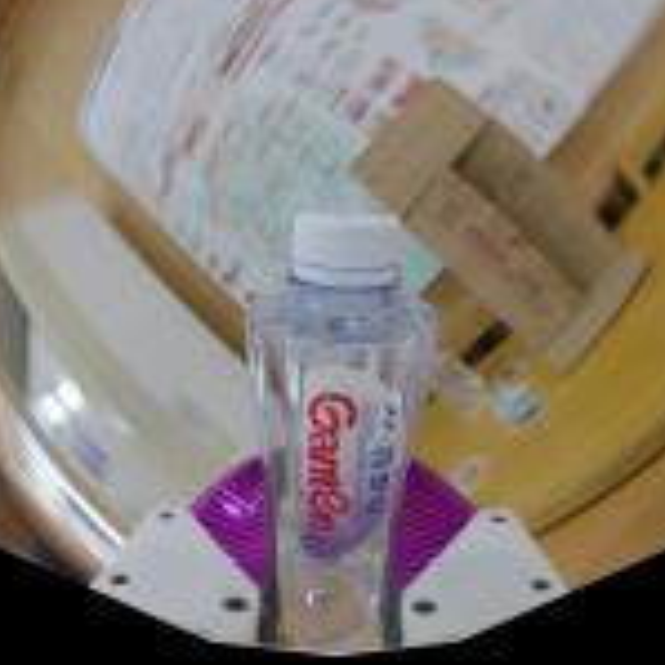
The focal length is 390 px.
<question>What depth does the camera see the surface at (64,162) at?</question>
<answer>Somewhere near 101.9 cm.</answer>
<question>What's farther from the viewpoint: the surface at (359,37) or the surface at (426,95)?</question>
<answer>The surface at (359,37) lies farther out.</answer>
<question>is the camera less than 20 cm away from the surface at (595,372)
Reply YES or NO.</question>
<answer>NO</answer>
